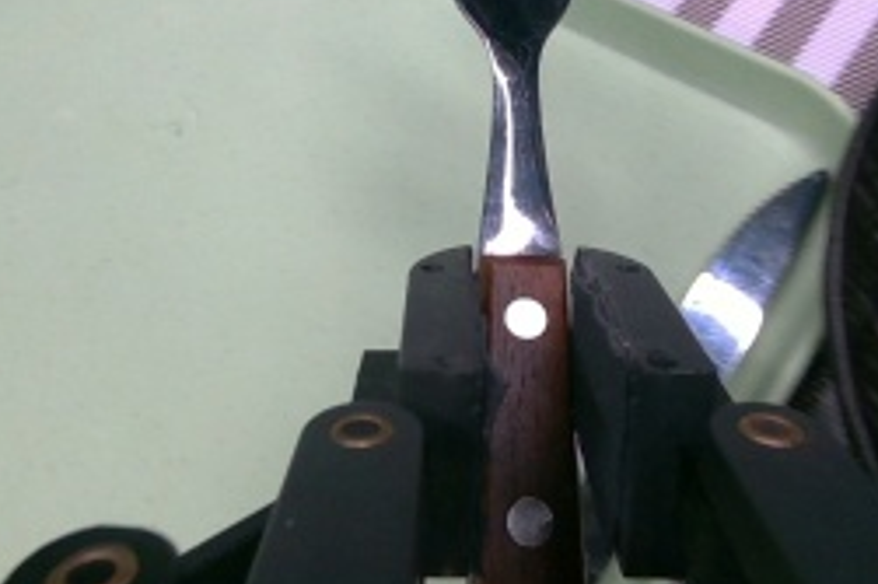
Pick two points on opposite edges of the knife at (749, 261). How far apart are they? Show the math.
Real size ≈ 1.4 cm
Edges: (721, 247), (780, 277)
Size in pixels = √((780 - 721)² + (277 - 247)²) = 66 px
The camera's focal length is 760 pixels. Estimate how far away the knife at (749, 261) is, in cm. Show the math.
Distance from the camera = focal length × real size / size in pixels = 760 × 1.4 / 66 = 16.1 cm
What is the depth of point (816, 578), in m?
0.051
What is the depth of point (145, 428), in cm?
17.8
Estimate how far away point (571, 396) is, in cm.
8.8
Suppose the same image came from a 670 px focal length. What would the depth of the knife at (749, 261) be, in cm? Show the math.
Distance from the camera = focal length × real size / size in pixels = 670 × 1.4 / 66 = 14.2 cm
